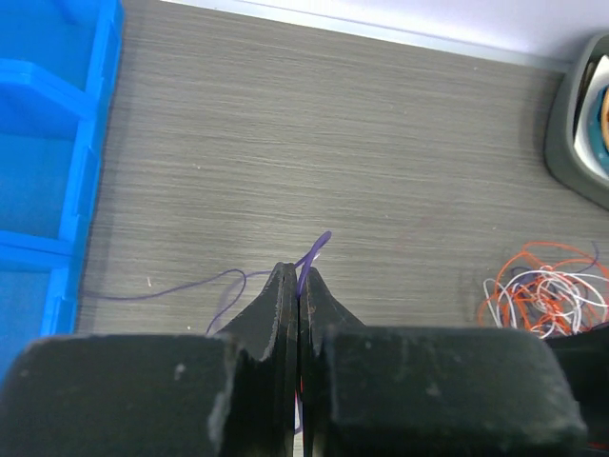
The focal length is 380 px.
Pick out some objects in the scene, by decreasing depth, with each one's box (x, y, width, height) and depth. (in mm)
tangled orange white string: [478, 242, 131, 96], 497 mm
gray plastic container: [543, 30, 66, 179], 495 mm
blue plastic tray: [0, 0, 123, 378], 443 mm

